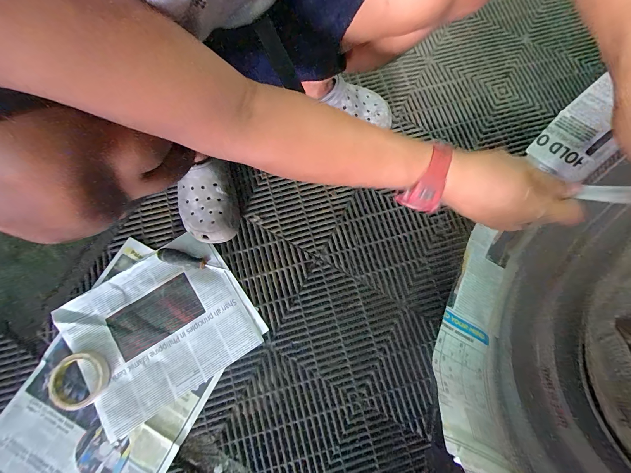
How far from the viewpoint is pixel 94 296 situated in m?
0.564

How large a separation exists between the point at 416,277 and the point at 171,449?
56.6 cm

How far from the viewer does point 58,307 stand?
551mm

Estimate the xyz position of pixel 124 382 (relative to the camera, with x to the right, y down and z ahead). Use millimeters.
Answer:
(-363, 278, 534)

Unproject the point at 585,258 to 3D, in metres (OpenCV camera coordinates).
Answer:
(0.383, 0.031, 0.398)

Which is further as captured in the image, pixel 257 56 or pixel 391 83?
pixel 391 83

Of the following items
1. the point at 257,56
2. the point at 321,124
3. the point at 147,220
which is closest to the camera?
the point at 321,124

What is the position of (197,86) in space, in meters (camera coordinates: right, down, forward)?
(-0.090, -0.115, 0.216)

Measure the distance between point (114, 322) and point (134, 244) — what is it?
161mm

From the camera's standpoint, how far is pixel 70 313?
55.2 cm

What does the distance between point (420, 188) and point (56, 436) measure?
748mm

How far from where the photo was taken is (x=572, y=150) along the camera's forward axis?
407 mm

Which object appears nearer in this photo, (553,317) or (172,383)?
(553,317)

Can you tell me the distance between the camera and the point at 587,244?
40.2 cm

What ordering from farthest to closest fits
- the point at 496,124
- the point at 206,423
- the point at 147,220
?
the point at 496,124 > the point at 147,220 > the point at 206,423

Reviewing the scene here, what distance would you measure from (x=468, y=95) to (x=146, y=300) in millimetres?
899

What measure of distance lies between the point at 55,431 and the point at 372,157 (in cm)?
71.6

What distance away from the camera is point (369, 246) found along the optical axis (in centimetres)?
61.9

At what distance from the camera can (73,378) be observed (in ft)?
1.718

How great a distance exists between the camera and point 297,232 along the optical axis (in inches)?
24.45

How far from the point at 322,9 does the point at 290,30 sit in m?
0.045

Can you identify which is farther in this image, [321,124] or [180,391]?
[180,391]

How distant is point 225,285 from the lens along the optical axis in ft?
1.907
